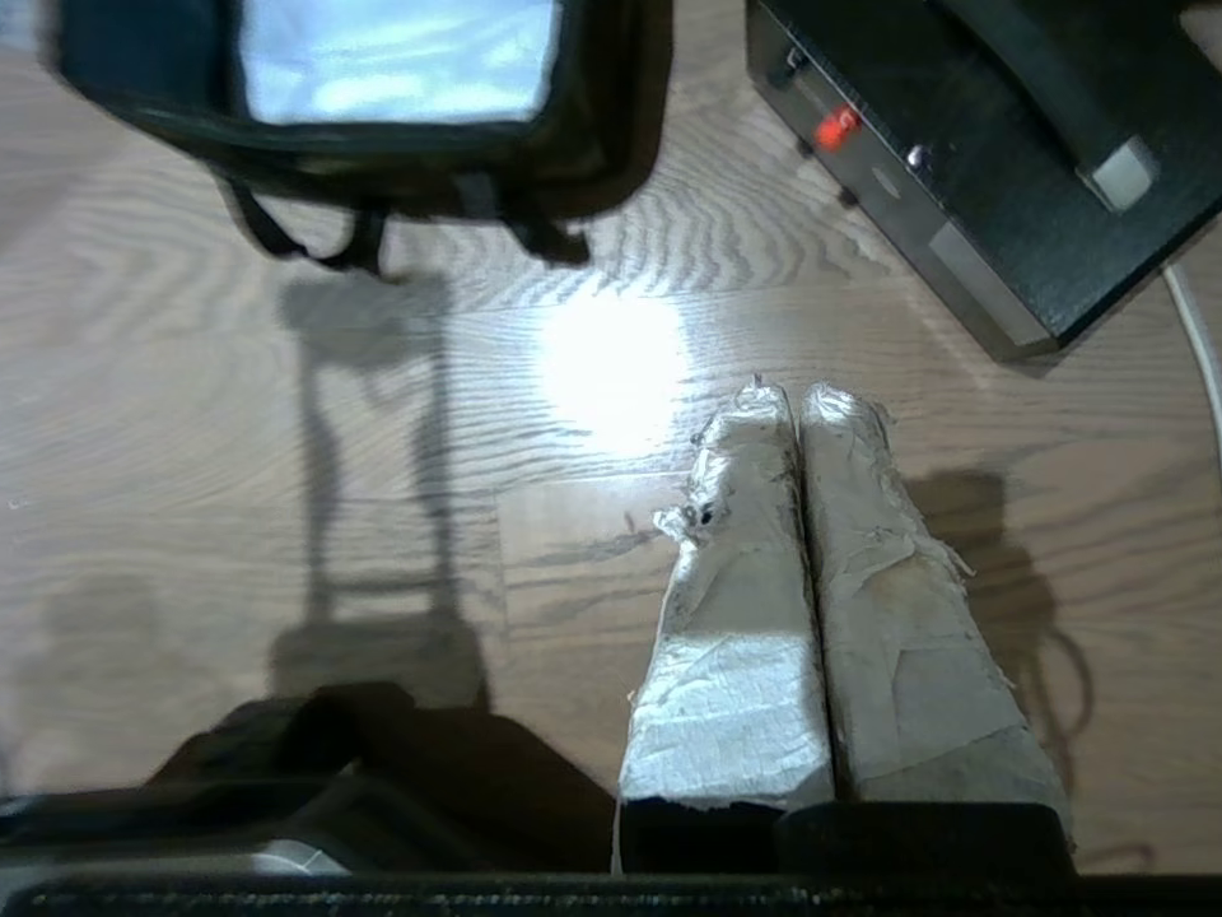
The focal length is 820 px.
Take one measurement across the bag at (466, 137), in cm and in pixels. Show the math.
Physical span: about 32.0 cm
Edge pixels: (157, 137), (658, 137)
Span in pixels = 658 - 157 = 501 px
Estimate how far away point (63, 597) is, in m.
0.637
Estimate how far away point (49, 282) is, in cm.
62.8
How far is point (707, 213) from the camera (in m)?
0.613
